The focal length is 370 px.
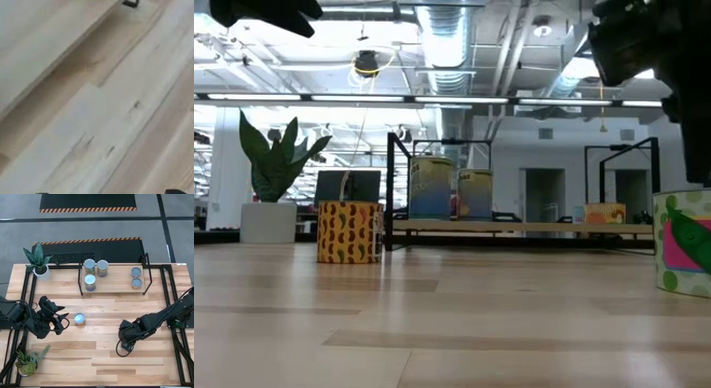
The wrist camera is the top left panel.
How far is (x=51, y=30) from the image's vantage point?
1.608 ft

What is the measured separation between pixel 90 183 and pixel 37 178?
5.7 centimetres

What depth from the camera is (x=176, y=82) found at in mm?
500

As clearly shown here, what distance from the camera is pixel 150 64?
52.3 cm

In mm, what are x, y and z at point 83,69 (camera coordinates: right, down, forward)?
(-19, -37, 509)

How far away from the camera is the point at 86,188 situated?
380 millimetres

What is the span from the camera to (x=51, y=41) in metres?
0.473

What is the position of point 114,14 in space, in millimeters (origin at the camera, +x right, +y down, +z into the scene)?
(26, -127, 601)

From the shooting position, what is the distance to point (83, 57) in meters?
0.526

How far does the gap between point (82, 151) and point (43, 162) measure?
4.6 centimetres

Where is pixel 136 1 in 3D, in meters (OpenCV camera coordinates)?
(0.061, -0.150, 0.618)

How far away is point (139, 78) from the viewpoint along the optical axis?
0.502m

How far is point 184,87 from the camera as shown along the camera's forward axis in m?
0.496

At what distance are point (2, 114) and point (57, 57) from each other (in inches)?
4.14

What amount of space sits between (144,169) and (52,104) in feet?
0.460

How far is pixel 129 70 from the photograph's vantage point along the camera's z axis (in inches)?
20.14
